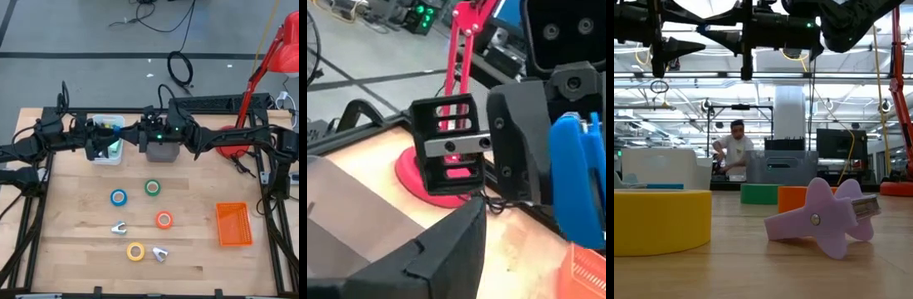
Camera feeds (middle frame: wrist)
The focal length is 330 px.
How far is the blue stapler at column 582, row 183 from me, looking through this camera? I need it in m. Its depth is about 0.086 meters.
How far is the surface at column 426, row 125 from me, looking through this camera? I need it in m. Its depth is about 0.188 meters.
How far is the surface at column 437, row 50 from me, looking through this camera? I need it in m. Its depth is about 4.782 meters.
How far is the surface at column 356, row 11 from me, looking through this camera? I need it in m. Its depth is about 4.054 meters.
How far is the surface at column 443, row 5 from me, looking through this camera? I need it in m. Its depth is about 4.877 meters.
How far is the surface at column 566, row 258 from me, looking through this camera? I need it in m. Its depth is about 0.571 meters.
